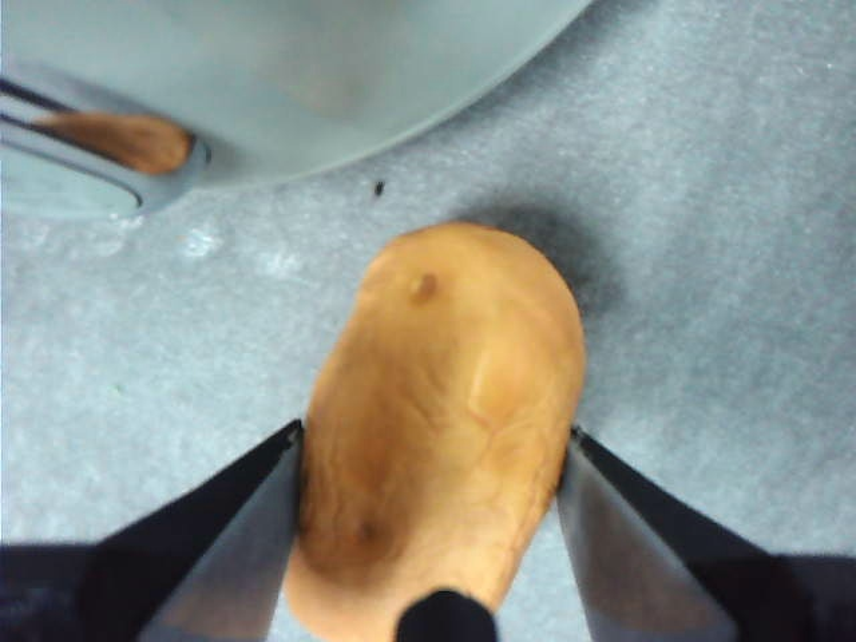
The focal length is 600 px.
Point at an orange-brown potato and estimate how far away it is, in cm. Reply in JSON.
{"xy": [442, 428], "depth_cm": 10.1}
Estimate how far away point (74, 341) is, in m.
0.183
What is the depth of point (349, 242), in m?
0.166
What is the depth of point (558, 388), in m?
0.109
